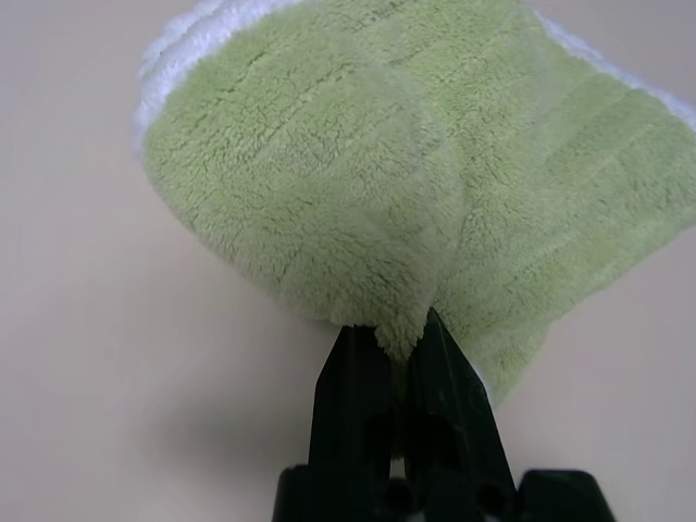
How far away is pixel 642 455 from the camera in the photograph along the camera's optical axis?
135 mm

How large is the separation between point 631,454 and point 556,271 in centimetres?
6.3

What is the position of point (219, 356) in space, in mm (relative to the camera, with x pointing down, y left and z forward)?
(29, 41, 136)

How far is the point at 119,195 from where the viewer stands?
151mm

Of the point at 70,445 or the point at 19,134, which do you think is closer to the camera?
the point at 70,445

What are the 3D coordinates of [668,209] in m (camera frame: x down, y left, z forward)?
(-0.020, -0.116, 0.153)

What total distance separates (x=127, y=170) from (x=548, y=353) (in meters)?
0.160

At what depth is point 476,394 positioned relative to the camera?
0.083 metres

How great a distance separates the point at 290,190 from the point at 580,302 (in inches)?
4.01

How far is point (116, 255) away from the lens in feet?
0.469

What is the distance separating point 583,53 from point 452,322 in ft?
0.405

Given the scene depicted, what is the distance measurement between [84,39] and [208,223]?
112mm

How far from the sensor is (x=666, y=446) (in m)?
0.136

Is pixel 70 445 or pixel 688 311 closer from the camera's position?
pixel 70 445

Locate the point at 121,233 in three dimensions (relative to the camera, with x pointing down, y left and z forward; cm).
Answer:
(-1.1, 7.8, 14.6)

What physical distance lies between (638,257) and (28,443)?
20.2 cm

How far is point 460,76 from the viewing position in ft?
0.489

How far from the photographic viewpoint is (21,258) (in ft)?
0.454

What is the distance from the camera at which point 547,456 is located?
13.6cm

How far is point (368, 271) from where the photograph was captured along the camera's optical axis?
0.116 metres
